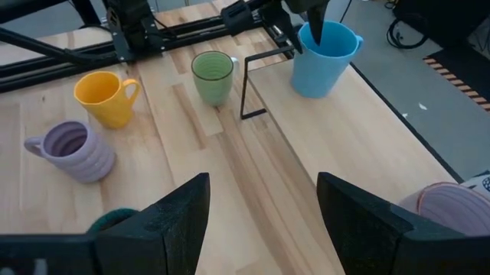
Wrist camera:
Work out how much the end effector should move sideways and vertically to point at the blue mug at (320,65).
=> Right: 10.1 cm, then up: 3.0 cm.
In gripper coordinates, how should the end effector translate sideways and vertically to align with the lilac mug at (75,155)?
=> Left: 28.8 cm, then down: 11.2 cm.
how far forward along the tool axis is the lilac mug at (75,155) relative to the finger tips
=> 27.4 cm.
